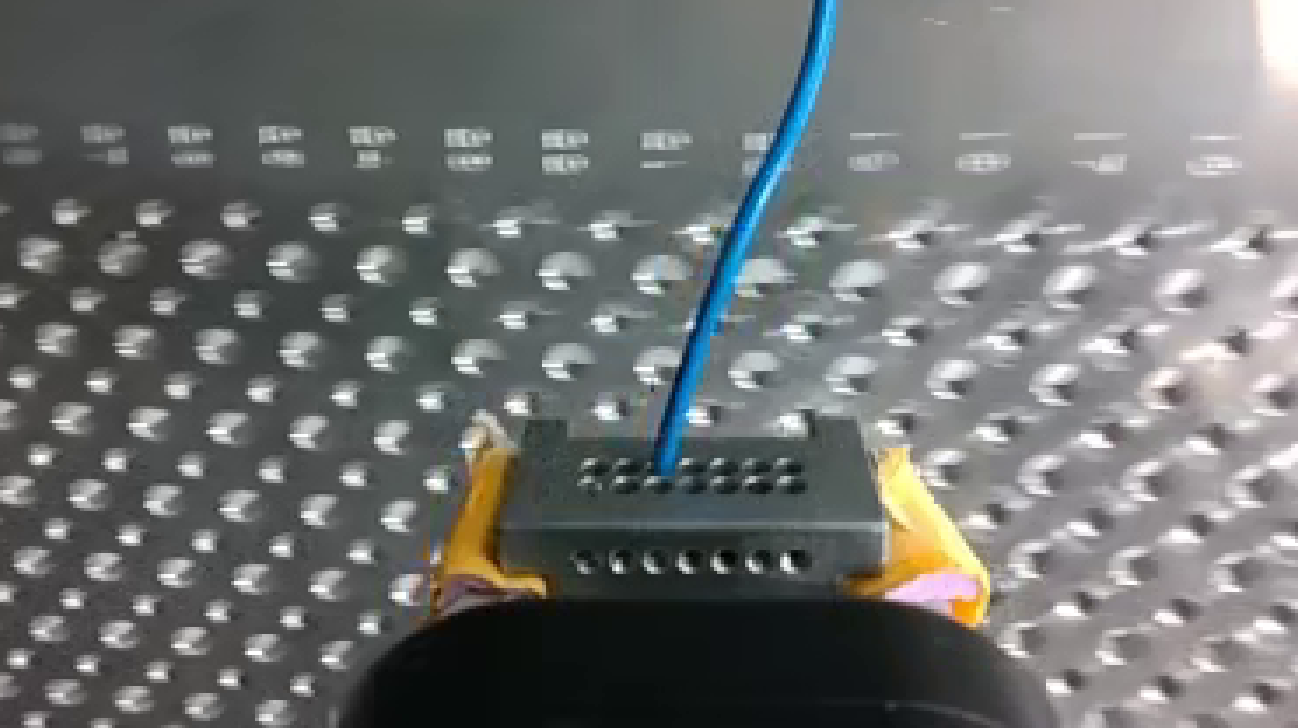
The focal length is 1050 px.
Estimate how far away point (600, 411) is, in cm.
22.7
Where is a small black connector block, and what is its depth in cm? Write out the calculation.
Pixel: (757, 526)
Edges: (505, 509), (879, 509)
Span in pixels = 879 - 505 = 374 px
Actual span ≈ 4.1 cm
Depth = focal length * actual span / span in pixels = 1050 * 4.1 / 374 = 11.5 cm
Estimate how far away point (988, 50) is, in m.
0.19
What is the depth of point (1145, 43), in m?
0.18
